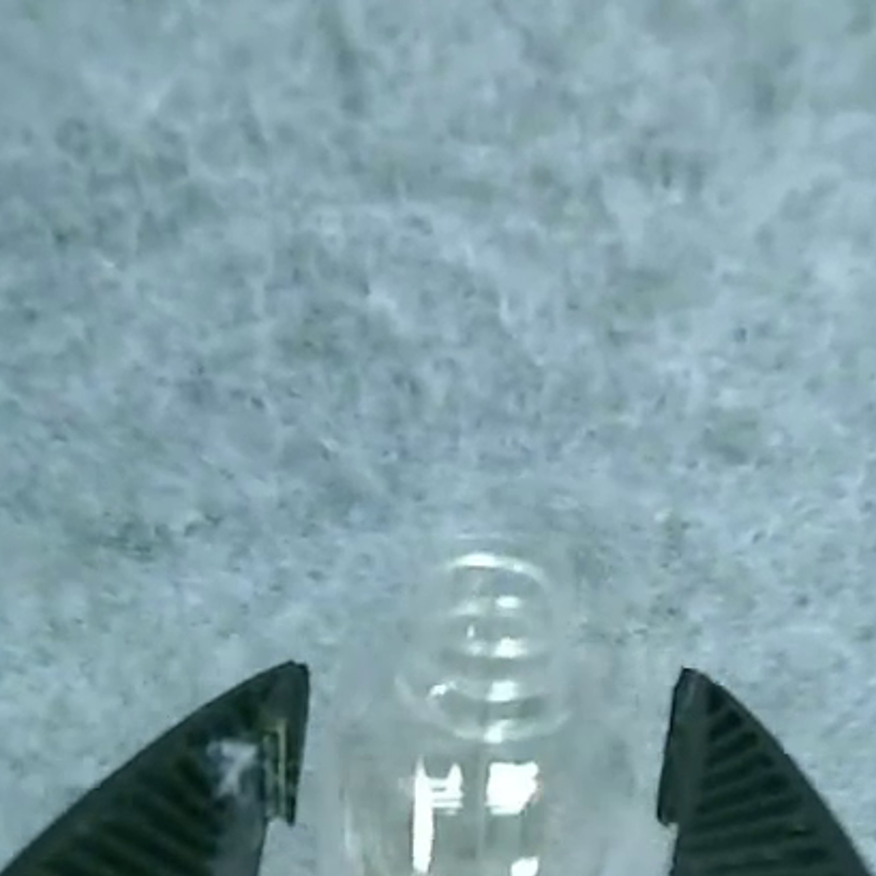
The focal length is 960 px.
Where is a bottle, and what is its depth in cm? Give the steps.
Location: (485, 782)
Edge pixels: (337, 781), (630, 781)
Size in the image = 630 − 337 = 293 px
Actual size ≈ 4.4 cm
Distance = focal length × actual size / size in the image = 960 × 4.4 / 293 = 14.4 cm
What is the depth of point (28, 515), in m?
0.134
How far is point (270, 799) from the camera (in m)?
0.109
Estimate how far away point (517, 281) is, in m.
0.116
